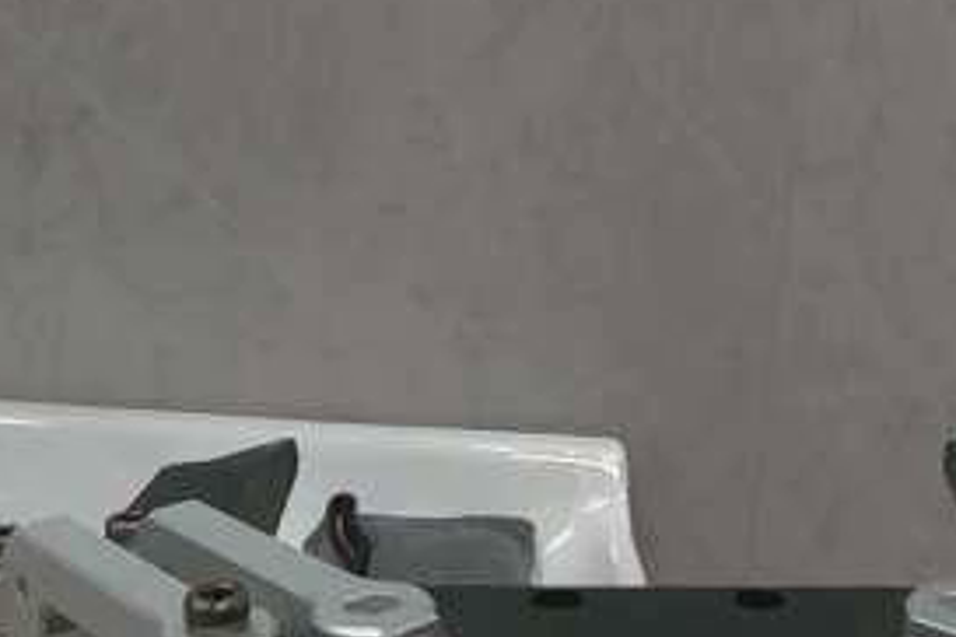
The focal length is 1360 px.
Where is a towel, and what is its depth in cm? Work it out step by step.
Position in the image: (439, 547)
Opposite edges: (314, 533), (536, 561)
Size in the image = √((536 - 314)² + (561 - 533)²) = 224 px
Physical size ≈ 10.2 cm
Depth = focal length · physical size / size in the image = 1360 · 10.2 / 224 = 61.9 cm
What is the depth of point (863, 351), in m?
0.72
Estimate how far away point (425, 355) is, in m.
0.69
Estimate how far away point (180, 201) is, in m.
0.66
